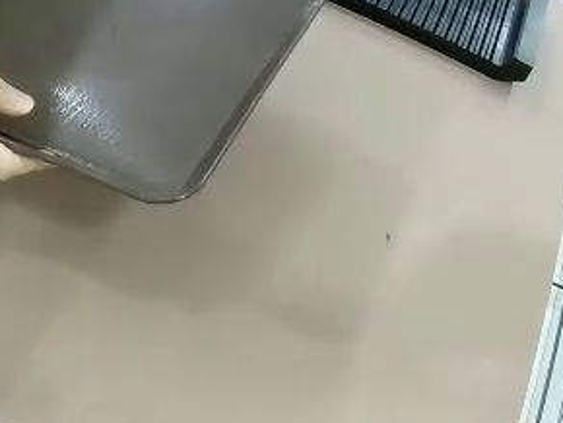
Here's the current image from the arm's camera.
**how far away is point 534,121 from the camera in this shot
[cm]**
That's 83.7 centimeters.

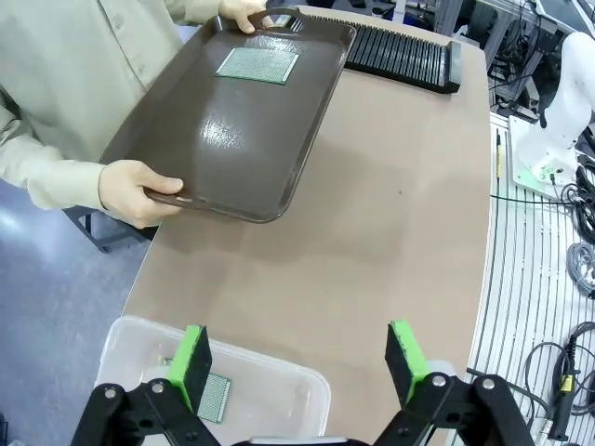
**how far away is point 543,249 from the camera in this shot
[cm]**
That's 68.6 centimeters.

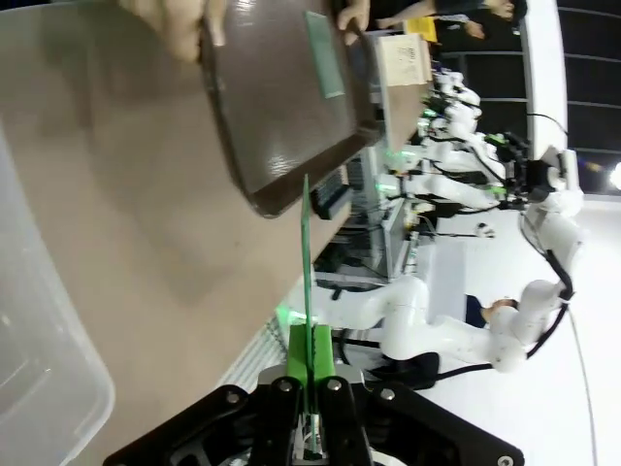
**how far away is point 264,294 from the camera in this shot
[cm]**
That's 67.5 centimeters.

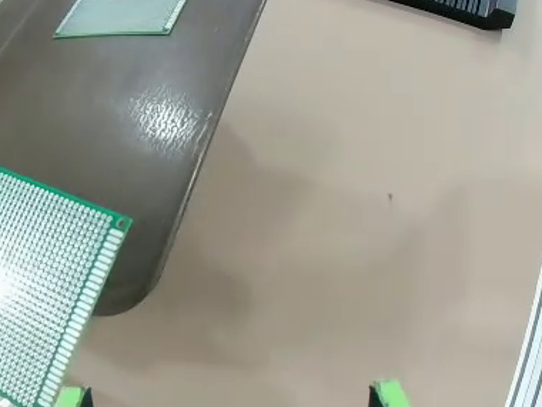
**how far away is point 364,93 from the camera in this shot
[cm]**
That's 61.6 centimeters.

